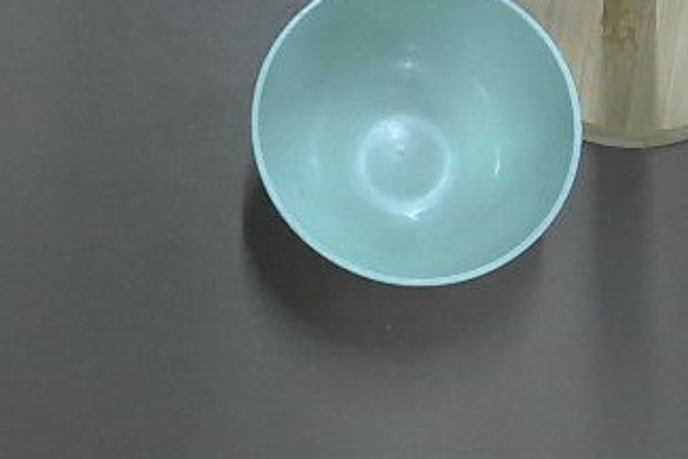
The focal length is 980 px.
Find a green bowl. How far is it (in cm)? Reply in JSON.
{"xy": [420, 127], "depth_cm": 44.6}
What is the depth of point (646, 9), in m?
0.46
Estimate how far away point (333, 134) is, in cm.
43.8
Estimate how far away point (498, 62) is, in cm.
42.6
